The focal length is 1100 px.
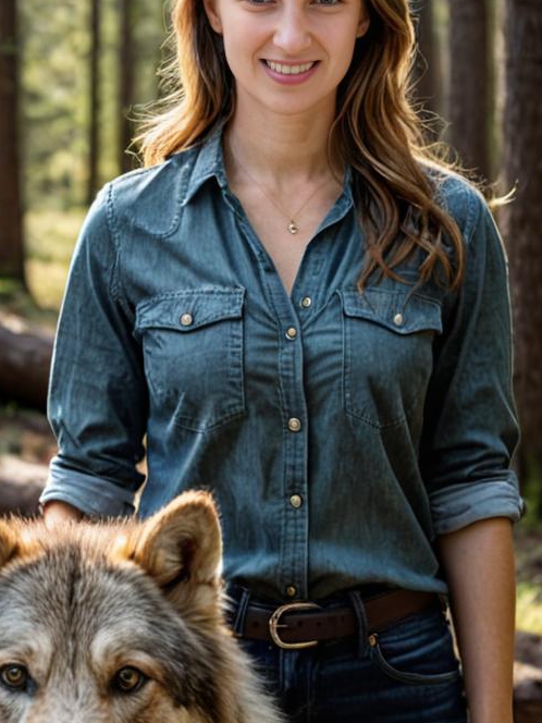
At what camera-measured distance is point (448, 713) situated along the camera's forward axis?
297 centimetres

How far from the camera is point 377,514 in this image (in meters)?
2.84

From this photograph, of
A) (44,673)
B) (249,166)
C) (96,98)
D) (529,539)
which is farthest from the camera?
(96,98)

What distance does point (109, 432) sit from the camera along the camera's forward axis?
3.00 meters

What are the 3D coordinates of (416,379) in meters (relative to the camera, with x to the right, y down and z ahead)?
(0.37, 0.05, 2.84)

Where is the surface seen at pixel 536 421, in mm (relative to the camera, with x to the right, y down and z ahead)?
(2378, 540, 9931)

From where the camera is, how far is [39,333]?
34.8ft

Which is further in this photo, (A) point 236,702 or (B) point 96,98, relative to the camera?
(B) point 96,98

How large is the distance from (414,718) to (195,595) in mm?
664

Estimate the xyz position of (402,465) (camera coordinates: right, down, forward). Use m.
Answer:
(0.34, 0.27, 2.89)

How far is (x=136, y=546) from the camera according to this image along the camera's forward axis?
2811 millimetres

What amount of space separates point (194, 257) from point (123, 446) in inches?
21.9

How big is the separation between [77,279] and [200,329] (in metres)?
0.43

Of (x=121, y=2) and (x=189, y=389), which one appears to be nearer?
(x=189, y=389)

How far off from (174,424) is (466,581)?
2.88 ft

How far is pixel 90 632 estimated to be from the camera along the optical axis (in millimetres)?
2661

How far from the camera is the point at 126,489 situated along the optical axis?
3.08 m

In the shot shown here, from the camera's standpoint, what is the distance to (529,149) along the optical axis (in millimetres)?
9495

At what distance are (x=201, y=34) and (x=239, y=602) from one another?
1.59 m

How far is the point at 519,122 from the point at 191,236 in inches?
280

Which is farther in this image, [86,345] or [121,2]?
[121,2]

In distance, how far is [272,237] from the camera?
2.99 m

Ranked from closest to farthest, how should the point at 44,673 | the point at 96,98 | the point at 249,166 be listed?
the point at 44,673 < the point at 249,166 < the point at 96,98
